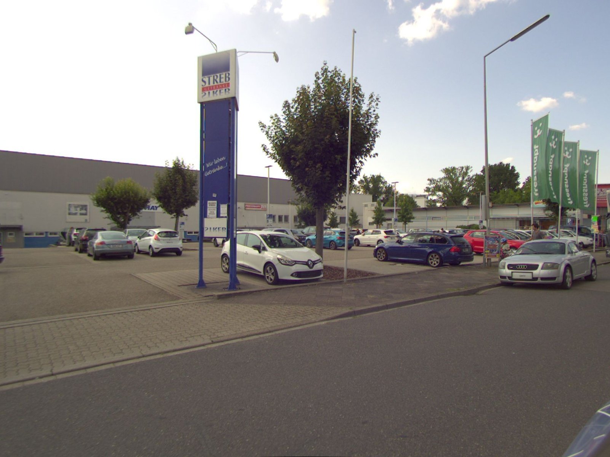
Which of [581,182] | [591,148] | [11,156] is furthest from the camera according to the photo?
[11,156]

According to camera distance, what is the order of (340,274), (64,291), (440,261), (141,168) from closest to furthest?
(64,291), (340,274), (440,261), (141,168)

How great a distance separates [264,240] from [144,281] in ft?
11.9

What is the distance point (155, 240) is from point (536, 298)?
1762 cm

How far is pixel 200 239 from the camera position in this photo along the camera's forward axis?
10.2 m

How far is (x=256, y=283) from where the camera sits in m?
11.1

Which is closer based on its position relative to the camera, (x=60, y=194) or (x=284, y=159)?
(x=284, y=159)

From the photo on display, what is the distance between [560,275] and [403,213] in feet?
164

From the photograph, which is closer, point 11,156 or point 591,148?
point 591,148

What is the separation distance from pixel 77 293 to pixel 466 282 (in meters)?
10.6

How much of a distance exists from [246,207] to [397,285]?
212 feet

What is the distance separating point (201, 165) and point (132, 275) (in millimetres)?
4555

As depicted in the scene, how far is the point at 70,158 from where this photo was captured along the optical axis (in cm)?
5510

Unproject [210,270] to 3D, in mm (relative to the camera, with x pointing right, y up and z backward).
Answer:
(-3305, -1425, -13239)

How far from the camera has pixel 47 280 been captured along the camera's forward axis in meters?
10.8

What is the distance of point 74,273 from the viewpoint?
41.1 ft

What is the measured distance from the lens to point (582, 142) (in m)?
23.5

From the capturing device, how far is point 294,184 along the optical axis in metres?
14.2

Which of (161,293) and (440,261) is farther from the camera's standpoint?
(440,261)

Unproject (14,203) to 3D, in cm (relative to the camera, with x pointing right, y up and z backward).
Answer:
(-3926, 327, -5117)

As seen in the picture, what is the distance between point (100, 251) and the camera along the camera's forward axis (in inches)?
711

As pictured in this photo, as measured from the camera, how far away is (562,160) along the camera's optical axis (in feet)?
70.3

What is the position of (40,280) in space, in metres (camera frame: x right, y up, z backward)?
(-7.49, -1.42, -10.75)
